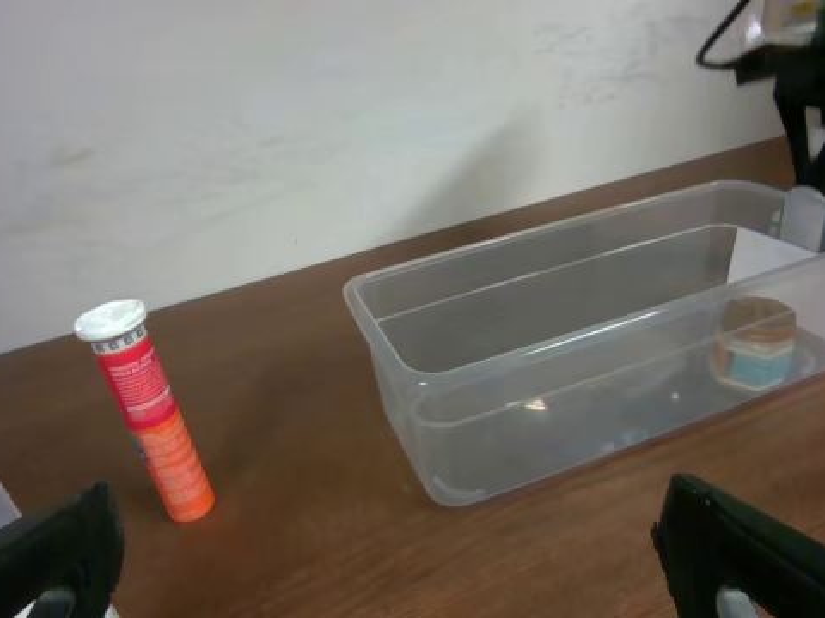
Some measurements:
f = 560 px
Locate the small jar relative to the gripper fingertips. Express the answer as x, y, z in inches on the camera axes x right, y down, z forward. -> [8.6, -0.6, 9.3]
